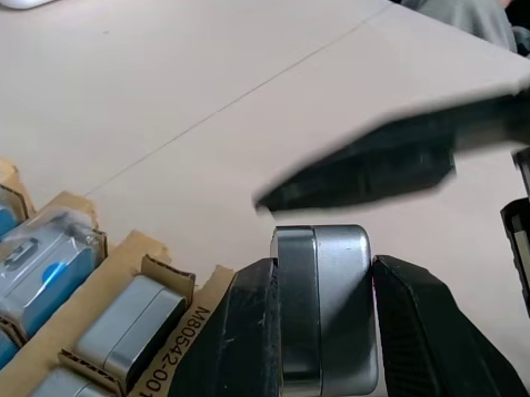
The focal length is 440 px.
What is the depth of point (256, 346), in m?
0.066
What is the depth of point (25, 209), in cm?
19.8
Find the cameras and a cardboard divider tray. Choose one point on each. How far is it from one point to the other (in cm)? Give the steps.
Cameras: pixel (320, 314), depth ≈ 9.9 cm
Cardboard divider tray: pixel (170, 343), depth ≈ 17.4 cm
Difference in the image plane ≈ 5.9 cm
Depth difference = 17.4 - 9.9 = 7.5 cm
Total distance = √(difference in the image plane² + depth difference²) = √(5.9² + 7.5²) = 9.5 cm
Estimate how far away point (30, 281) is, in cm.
16.6
